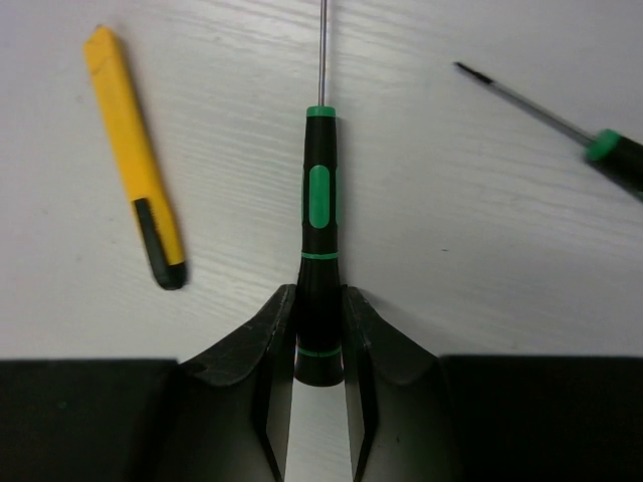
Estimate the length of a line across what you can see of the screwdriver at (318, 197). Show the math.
Real size ≈ 10.9 cm
Edge pixels: (318, 75), (318, 386)
Size in the image = 386 - 75 = 311 px
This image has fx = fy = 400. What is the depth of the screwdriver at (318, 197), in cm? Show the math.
Depth = focal length × real size / size in the image = 400 × 10.9 / 311 = 14.0 cm
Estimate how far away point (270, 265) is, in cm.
15.4
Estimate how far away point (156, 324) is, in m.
0.170
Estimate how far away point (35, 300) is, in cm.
18.2
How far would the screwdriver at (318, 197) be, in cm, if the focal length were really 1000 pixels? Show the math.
Depth = focal length × real size / size in the image = 1000 × 10.9 / 311 = 35.0 cm
